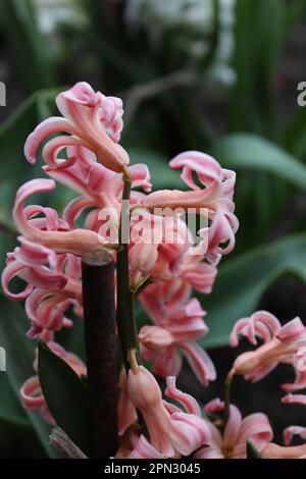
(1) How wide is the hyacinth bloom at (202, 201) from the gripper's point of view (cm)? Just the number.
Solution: 3.1
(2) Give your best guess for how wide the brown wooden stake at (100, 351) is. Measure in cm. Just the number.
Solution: 0.8
